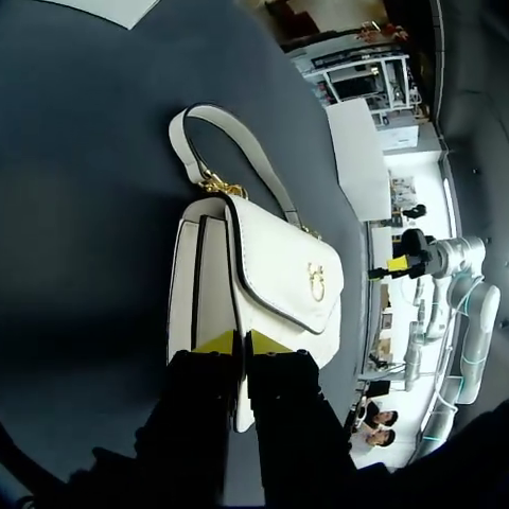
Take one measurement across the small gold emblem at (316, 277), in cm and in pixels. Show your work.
Actual size: about 3.0 cm
Edges: (315, 264), (319, 301)
Size in the image = sqrt((319 - 315)^2 + (301 - 264)^2) = 37 px
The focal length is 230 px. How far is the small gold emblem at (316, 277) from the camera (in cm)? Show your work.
Depth = focal length * actual size / size in the image = 230 * 3.0 / 37 = 18.6 cm
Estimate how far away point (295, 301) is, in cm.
14.0
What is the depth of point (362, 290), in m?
0.809
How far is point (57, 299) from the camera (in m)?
0.082
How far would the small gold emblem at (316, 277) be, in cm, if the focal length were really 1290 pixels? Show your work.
Depth = focal length * actual size / size in the image = 1290 * 3.0 / 37 = 104.6 cm
